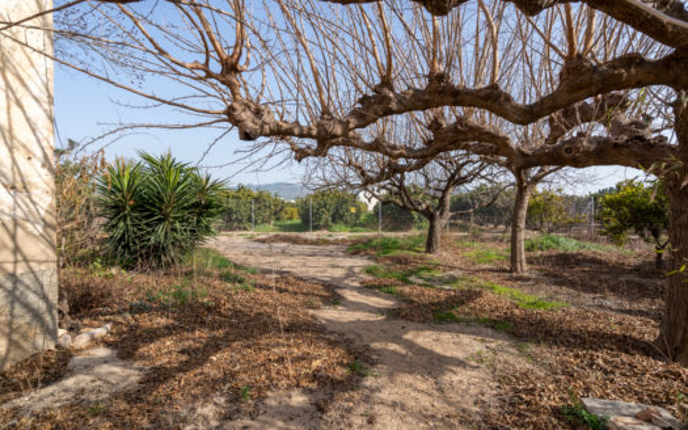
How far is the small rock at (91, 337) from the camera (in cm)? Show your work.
Edges: (71, 346), (111, 323)
Real span ≈ 45.4 cm
Span in pixels = √((111 - 71)² + (346 - 323)²) = 46 px
Focal length ≈ 330 px
Distance = focal length × real span / span in pixels = 330 × 45.4 / 46 = 325.7 cm
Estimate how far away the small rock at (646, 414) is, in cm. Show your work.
Edges: (638, 412), (658, 418)
Real span ≈ 12.6 cm
Span in pixels = √((658 - 638)² + (418 - 412)²) = 21 px
Distance = focal length × real span / span in pixels = 330 × 12.6 / 21 = 198.0 cm
